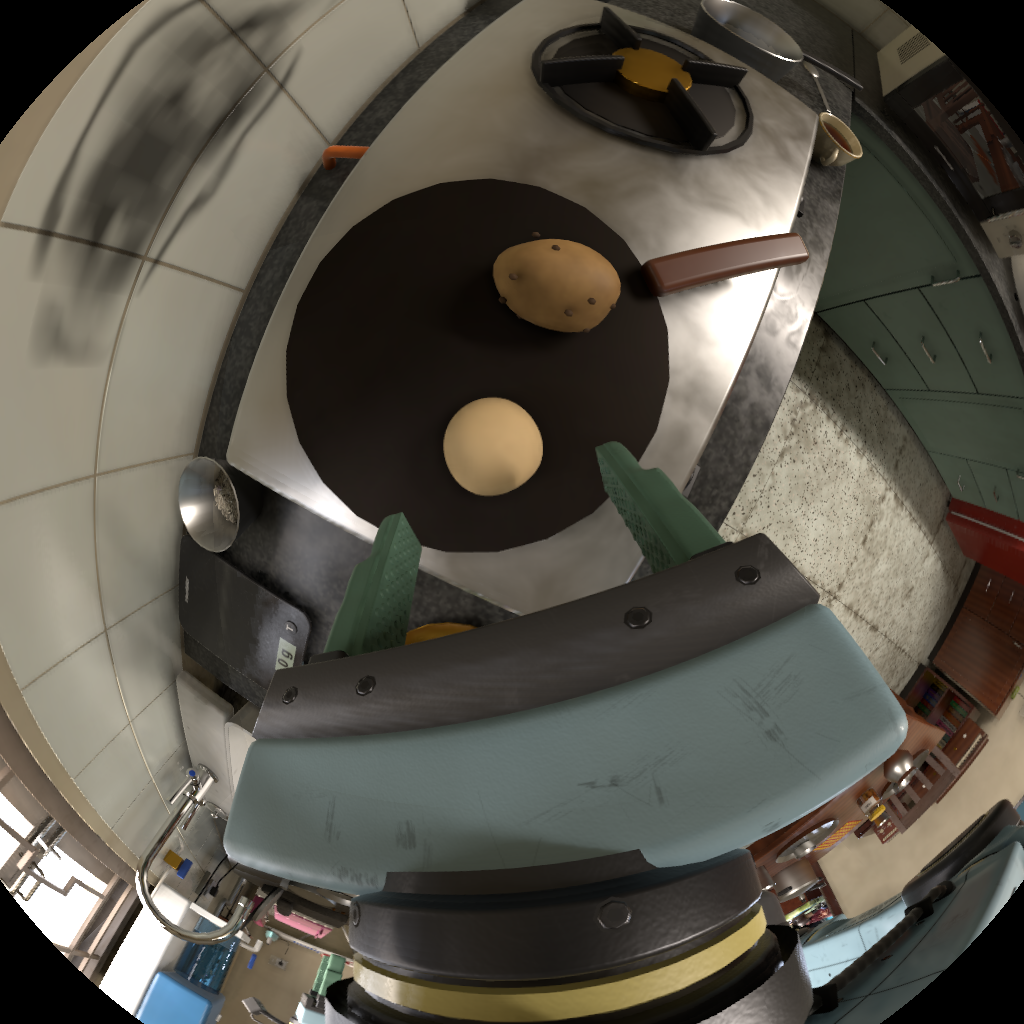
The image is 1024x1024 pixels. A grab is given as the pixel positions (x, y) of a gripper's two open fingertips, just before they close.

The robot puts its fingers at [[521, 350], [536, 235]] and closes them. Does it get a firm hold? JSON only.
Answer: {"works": true}

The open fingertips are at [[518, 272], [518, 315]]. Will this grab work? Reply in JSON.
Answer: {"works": false, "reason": "too_narrow"}

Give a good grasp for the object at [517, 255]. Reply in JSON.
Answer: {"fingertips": [[547, 230], [570, 369]]}

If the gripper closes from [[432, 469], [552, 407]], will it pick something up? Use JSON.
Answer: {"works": true}

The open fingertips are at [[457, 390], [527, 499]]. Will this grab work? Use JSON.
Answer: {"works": true}

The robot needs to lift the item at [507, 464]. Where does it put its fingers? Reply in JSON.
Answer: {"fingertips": [[448, 396], [539, 492]]}

